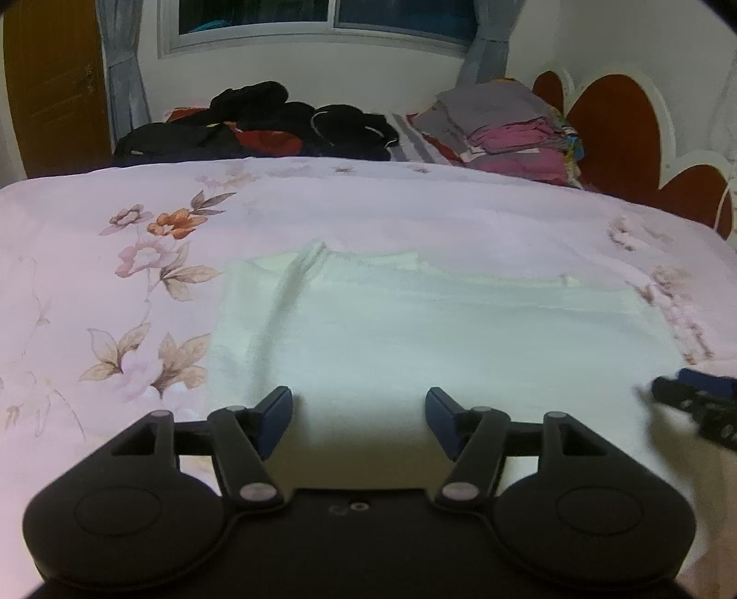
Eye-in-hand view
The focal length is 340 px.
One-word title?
Bedroom
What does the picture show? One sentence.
A black gripper is in front of a pale cloth lying on a pink floral cover, with piles of fabric, a window and a brown door behind.
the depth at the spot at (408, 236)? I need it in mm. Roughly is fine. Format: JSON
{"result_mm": 305}
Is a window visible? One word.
Yes
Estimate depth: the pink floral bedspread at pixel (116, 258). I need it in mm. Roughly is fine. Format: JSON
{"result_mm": 244}
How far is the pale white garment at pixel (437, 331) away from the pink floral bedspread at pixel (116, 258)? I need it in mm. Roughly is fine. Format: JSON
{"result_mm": 276}
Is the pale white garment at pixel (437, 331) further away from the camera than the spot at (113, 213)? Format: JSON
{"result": false}
